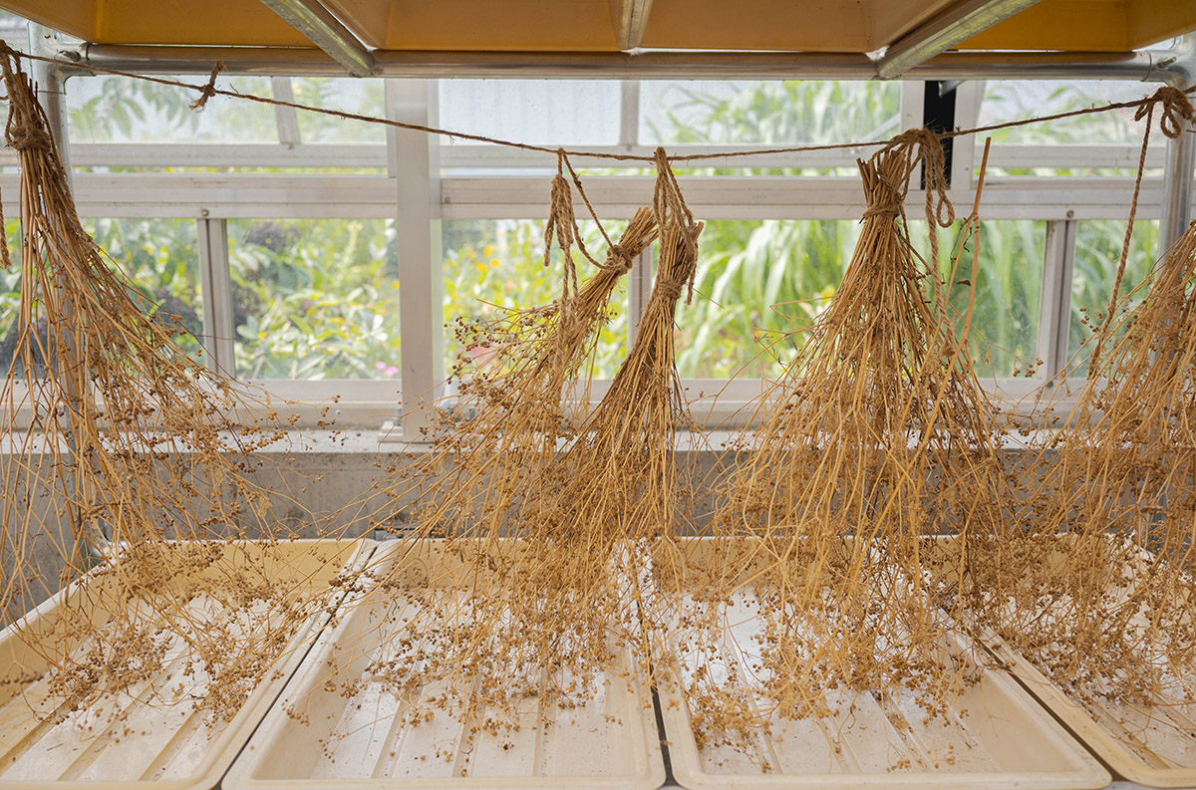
> How far into the scene is the window mullion at 415,251, counting from the camera? Answer in a sentence.
The window mullion at 415,251 lies at roughly 61.9 in from the camera.
> How do the hanging flax bundle at 848,489 and the metal pipe at 650,61 compare, which is closer to the camera? Answer in a sentence.
Between the hanging flax bundle at 848,489 and the metal pipe at 650,61, the lens is nearest to the hanging flax bundle.
> Give the 3D distance separating the metal pipe at 650,61 and the window mullion at 415,251. Answer in a sentence.
The 3D distance between the metal pipe at 650,61 and the window mullion at 415,251 comes to 19.1 in.
> How far back from the lens is the twine loop at 669,195? Answer in a sentence.
The camera sees the twine loop at 669,195 at a depth of 43.3 in.
> Estimate depth: the glass window pane at 766,112. Answer in a sentence.
Seen from the camera, the glass window pane at 766,112 lies at a depth of 73.0 in.
